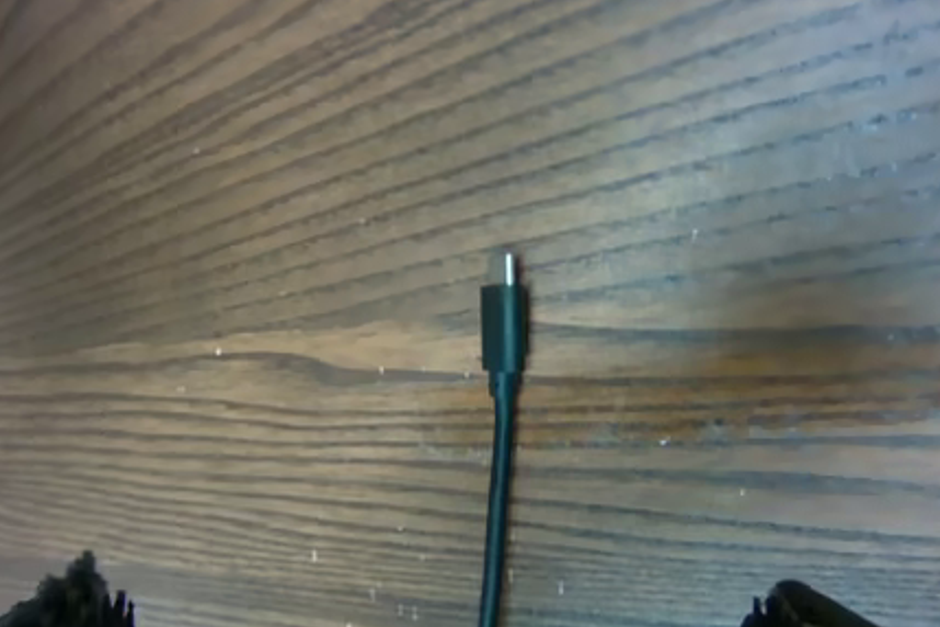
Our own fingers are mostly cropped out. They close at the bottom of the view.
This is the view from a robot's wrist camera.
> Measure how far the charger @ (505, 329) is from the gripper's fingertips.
The charger @ (505, 329) is 8.0 cm away.
